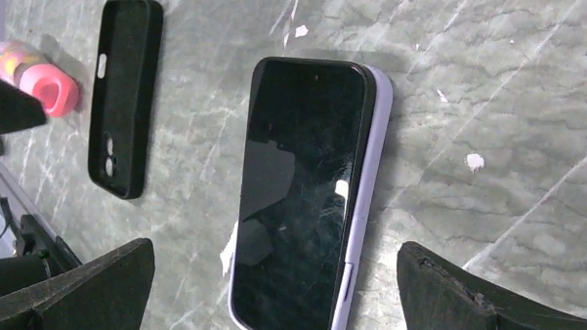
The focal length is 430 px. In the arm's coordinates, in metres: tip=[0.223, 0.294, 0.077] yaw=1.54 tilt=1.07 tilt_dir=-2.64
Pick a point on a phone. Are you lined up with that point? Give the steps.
Phone: at (319, 100)
Spot straight below the gripper: (363, 237)
Gap right in the picture ≈ -0.016 m
Gap up in the picture ≈ 0.062 m
Picture right, in the arm's axes = (cos(yaw), sin(yaw)) = (cos(1.54), sin(1.54)) = (0.031, 1.000)
Picture up, in the arm's axes = (-sin(yaw), cos(yaw)) = (-1.000, 0.031)
Move = gap right · picture right + gap up · picture up = -0.016 · (0.031, 1.000) + 0.062 · (-1.000, 0.031) = (-0.062, -0.014) m
Target = tip + move = (0.223, 0.294) + (-0.062, -0.014) = (0.161, 0.280) m
Length of the move = √((-0.062)² + (-0.014)²) = 0.064 m
Lined up (within 0.02 m)? 0.064 ≥ 0.02, so no
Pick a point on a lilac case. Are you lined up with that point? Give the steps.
Lilac case: at (383, 104)
Spot straight below the gripper: (363, 237)
Gap right in the picture ≈ 0.011 m
Gap up in the picture ≈ 0.057 m
Picture right, in the arm's axes = (cos(yaw), sin(yaw)) = (cos(1.54), sin(1.54)) = (0.031, 1.000)
Picture up, in the arm's axes = (-sin(yaw), cos(yaw)) = (-1.000, 0.031)
Move = gap right · picture right + gap up · picture up = 0.011 · (0.031, 1.000) + 0.057 · (-1.000, 0.031) = (-0.057, 0.013) m
Target = tip + move = (0.223, 0.294) + (-0.057, 0.013) = (0.166, 0.307) m
Length of the move = √((-0.057)² + 0.013²) = 0.058 m
Lined up (within 0.02 m)? 0.058 ≥ 0.02, so no
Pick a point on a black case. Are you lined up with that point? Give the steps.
Black case: at (133, 13)
Spot straight below the gripper: (363, 237)
Gap right in the picture ≈ -0.205 m
Gap up in the picture ≈ 0.158 m
Picture right, in the arm's axes = (cos(yaw), sin(yaw)) = (cos(1.54), sin(1.54)) = (0.031, 1.000)
Picture up, in the arm's axes = (-sin(yaw), cos(yaw)) = (-1.000, 0.031)
Move = gap right · picture right + gap up · picture up = -0.205 · (0.031, 1.000) + 0.158 · (-1.000, 0.031) = (-0.164, -0.200) m
Target = tip + move = (0.223, 0.294) + (-0.164, -0.200) = (0.059, 0.094) m
Length of the move = √((-0.164)² + (-0.200)²) = 0.259 m
Lined up (within 0.02 m)? 0.259 ≥ 0.02, so no
